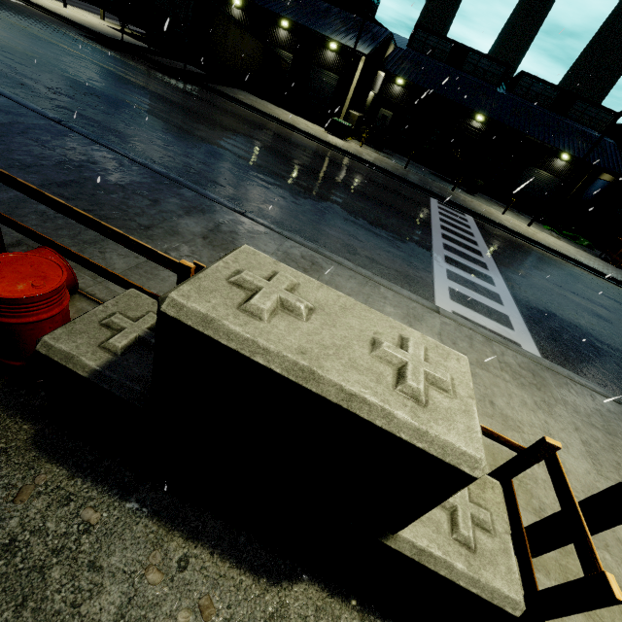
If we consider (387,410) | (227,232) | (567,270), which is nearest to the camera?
(387,410)

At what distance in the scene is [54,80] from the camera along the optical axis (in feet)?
35.4

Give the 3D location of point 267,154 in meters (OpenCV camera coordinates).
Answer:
(-1.86, -6.74, 13.36)

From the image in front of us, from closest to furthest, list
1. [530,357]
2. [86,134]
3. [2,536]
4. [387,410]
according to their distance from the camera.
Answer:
1. [387,410]
2. [2,536]
3. [530,357]
4. [86,134]

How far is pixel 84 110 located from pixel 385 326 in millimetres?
12199

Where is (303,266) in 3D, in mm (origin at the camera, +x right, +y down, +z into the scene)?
(-148, -898, 6316)

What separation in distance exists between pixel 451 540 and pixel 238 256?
2553 millimetres

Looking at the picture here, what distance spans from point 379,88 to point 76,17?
27398 millimetres

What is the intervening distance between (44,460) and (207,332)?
219 centimetres

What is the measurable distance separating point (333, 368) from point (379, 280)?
5608 millimetres

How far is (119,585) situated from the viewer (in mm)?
2180

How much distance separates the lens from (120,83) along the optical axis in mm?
13734

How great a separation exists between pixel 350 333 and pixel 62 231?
485 centimetres

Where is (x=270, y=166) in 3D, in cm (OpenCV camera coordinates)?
(-156, -558, 1203)

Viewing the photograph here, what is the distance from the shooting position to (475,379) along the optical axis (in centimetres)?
541

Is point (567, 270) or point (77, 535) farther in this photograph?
point (567, 270)

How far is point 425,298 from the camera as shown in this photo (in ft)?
25.7

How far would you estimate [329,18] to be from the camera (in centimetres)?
2552

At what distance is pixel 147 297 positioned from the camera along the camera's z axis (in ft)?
9.83

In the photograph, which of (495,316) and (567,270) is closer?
(495,316)

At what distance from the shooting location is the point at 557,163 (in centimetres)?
3250

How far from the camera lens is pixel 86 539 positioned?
7.53 ft
